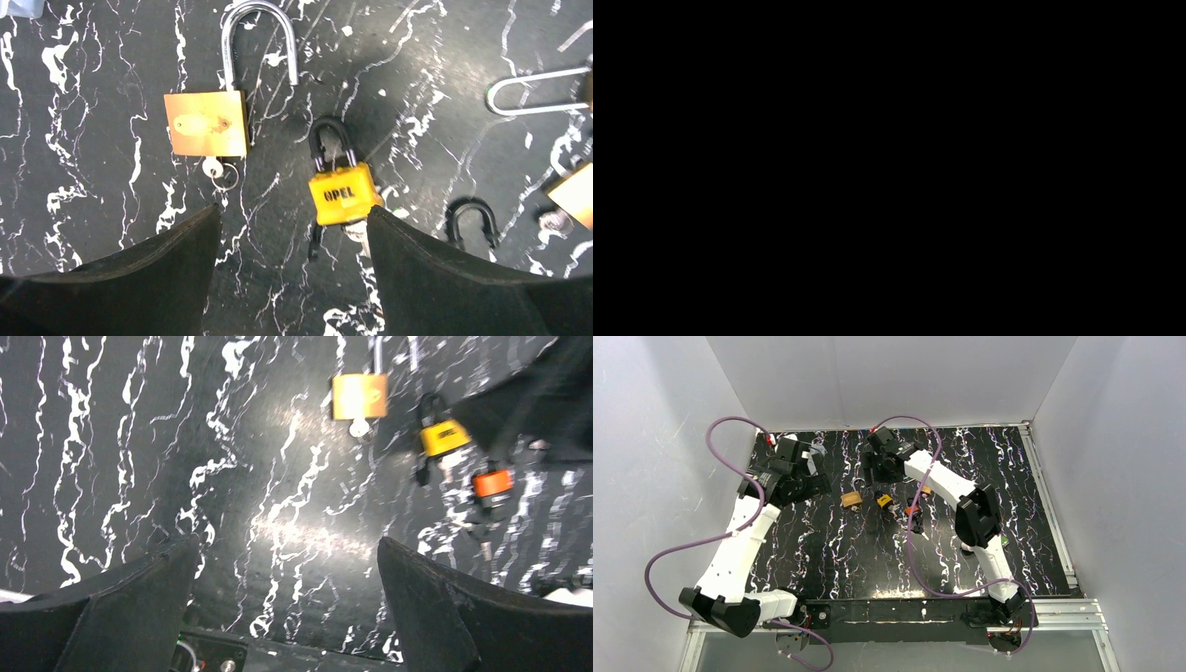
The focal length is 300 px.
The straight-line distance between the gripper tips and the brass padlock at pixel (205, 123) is 12.0 centimeters.
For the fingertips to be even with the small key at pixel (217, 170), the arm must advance 8.2 centimeters.
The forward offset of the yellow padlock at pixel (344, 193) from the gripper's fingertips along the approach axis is 4.4 centimeters.
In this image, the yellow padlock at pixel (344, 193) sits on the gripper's right.
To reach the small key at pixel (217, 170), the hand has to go left.
